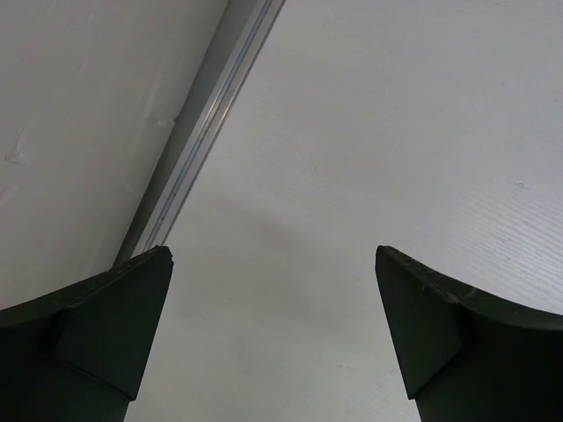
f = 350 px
Query: Is the gripper to the left of the metal rail near (x=211, y=123) in the image? Return a boolean.
Result: False
Query: how far do the fingers have to go forward to get to the metal rail near (x=211, y=123)
Report lengths in centimeters. Just the number.
Result: 22.9
